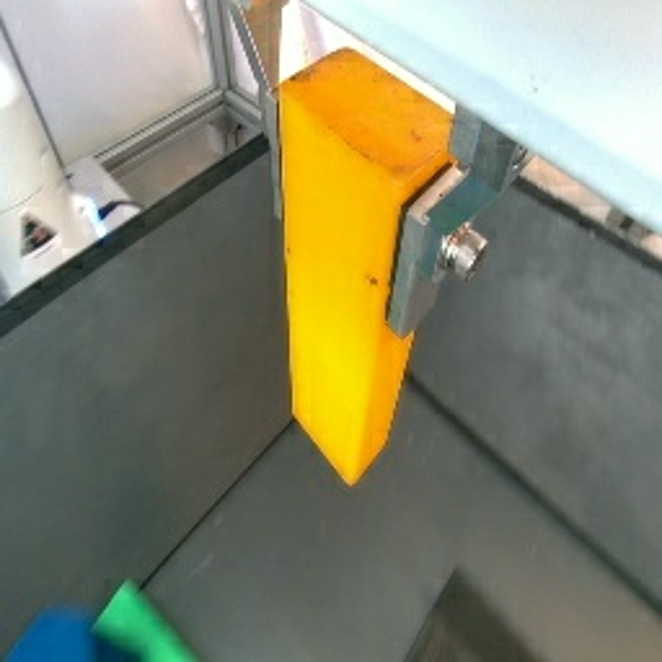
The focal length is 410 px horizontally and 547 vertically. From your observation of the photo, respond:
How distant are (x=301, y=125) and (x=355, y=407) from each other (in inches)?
3.56

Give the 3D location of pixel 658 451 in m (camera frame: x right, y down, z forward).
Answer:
(0.313, 0.082, 0.375)

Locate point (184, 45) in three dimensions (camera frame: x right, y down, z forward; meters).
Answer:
(-0.301, -0.472, 0.874)

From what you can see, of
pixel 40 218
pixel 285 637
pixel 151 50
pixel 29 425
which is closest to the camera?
pixel 29 425

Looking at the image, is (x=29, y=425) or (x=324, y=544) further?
(x=324, y=544)

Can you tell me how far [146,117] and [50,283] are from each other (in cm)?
63.3

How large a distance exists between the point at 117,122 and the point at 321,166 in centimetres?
88.2

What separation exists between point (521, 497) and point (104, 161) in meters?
0.809

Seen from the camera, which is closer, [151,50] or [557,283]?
[557,283]

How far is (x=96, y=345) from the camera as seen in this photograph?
360mm

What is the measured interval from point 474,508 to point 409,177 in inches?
15.13

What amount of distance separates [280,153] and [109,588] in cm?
36.4

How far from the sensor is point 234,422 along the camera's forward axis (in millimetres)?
429

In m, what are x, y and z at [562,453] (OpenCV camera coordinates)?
(0.246, 0.092, 0.412)

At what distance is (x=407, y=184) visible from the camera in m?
0.108

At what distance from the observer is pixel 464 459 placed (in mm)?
451

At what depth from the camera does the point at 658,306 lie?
14.95 inches

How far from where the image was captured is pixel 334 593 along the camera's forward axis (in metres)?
0.385

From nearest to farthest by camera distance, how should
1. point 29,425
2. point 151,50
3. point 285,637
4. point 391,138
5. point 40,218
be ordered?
point 391,138 < point 29,425 < point 285,637 < point 40,218 < point 151,50

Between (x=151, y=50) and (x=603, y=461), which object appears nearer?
(x=603, y=461)

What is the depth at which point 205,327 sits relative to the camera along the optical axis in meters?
0.413

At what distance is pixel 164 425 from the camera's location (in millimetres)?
392

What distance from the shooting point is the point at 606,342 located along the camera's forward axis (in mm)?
398
